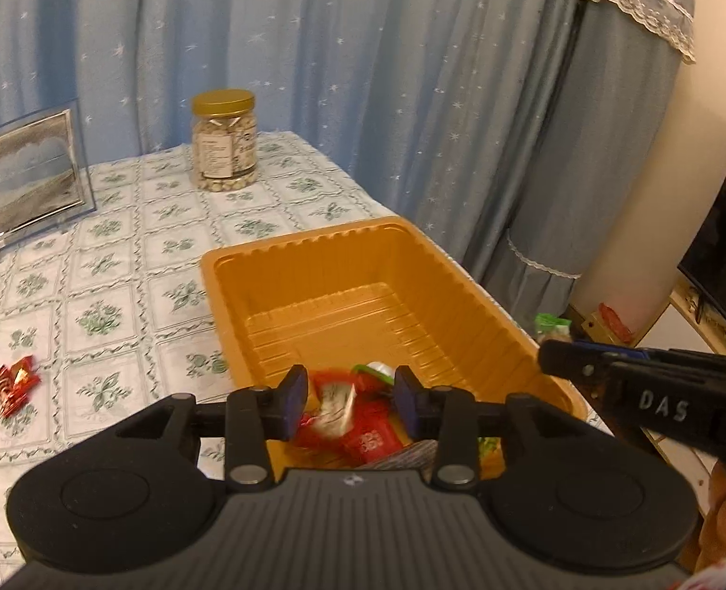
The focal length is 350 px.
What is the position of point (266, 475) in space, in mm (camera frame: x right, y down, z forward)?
(-18, 35, 60)

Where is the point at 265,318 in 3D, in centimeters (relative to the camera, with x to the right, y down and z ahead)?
(-9.0, 2.2, 32.2)

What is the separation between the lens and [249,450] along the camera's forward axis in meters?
0.068

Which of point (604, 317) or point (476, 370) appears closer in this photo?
point (476, 370)

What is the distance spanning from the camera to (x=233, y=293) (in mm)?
296

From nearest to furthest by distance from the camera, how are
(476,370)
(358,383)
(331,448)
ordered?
(331,448)
(358,383)
(476,370)

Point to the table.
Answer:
(125, 252)

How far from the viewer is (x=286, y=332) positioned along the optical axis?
1.033 ft

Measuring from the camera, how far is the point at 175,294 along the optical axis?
32.2cm

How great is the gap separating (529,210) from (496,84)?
1.499 feet

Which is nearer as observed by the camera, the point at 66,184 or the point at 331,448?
the point at 331,448

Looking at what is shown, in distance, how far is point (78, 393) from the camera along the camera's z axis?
0.724 ft

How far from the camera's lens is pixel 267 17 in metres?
0.526

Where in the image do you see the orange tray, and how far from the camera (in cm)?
(466, 290), 30.0 cm

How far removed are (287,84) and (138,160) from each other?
0.345 m

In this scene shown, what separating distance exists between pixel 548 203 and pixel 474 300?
98.5 cm

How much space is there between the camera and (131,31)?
399 millimetres

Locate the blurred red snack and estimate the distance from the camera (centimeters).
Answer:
(336, 407), 23.0 centimeters

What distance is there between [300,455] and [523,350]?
0.184m

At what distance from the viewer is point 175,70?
0.535 m
